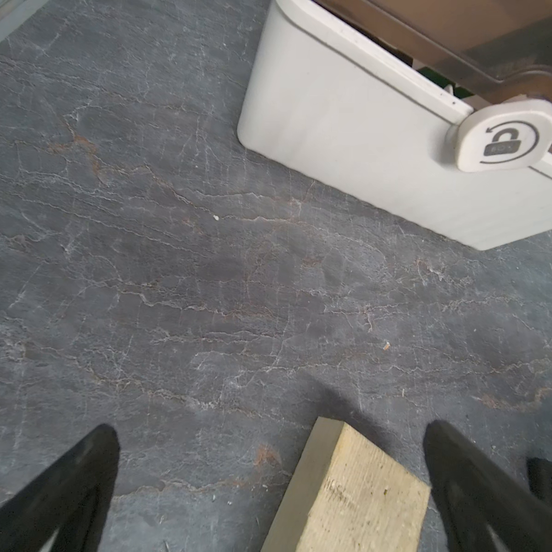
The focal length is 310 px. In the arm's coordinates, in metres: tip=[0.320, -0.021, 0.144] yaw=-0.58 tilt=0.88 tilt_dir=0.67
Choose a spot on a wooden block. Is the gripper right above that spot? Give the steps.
Wooden block: at (355, 503)
Going straight down, the gripper lands at: (200, 413)
Error right in the image ≈ 0.095 m
Error up in the image ≈ -0.049 m
Image right, in the arm's axes = (cos(yaw), sin(yaw)) = (cos(-0.58), sin(-0.58)) = (0.836, -0.548)
Image up, in the arm's axes = (-sin(yaw), cos(yaw)) = (0.548, 0.836)
Move = error right × image right + error up × image up = 0.095 × (0.836, -0.548) + (-0.049) × (0.548, 0.836) = (0.053, -0.093) m
New position = tip + move = (0.320, -0.021) + (0.053, -0.093) = (0.373, -0.114) m
Length of the move = √(0.053² + (-0.093)²) = 0.107 m
Lined up (within 0.02 m)? 0.107 ≥ 0.02, so no
